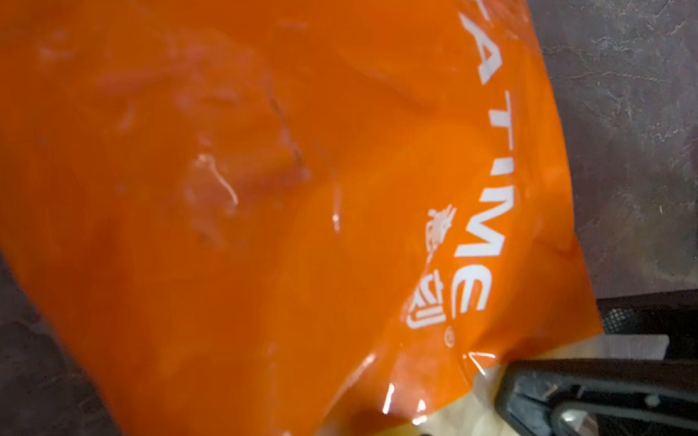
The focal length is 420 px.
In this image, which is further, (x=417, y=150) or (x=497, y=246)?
(x=497, y=246)

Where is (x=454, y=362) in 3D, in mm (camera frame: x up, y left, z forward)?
(-33, -25, 105)

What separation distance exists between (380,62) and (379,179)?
0.075 ft

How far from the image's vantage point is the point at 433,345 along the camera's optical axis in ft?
0.326

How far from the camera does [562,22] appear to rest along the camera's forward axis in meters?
0.260

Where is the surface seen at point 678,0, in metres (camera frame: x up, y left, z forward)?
(0.184, -0.296, 0.398)

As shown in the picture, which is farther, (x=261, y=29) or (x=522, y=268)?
(x=522, y=268)

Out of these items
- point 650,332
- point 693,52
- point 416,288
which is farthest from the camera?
point 693,52

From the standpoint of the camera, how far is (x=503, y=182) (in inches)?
4.24

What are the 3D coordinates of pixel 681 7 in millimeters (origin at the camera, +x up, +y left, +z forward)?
(180, -303, 404)

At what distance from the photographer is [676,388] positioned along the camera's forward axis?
0.102 metres

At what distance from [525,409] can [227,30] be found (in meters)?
0.114

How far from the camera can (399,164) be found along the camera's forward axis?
8.5 centimetres

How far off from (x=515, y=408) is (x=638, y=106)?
298mm

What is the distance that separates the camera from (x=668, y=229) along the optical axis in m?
0.348

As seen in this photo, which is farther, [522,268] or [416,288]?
[522,268]

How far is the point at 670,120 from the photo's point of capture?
1.198ft

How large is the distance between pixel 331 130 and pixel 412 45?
3.0 centimetres

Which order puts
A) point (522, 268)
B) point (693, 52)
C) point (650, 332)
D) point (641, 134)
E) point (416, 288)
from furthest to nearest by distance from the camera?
1. point (693, 52)
2. point (641, 134)
3. point (650, 332)
4. point (522, 268)
5. point (416, 288)

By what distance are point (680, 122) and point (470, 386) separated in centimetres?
38.9

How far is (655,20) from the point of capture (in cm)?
35.9

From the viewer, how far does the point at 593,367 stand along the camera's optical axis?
4.34 inches

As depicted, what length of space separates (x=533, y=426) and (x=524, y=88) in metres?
0.086
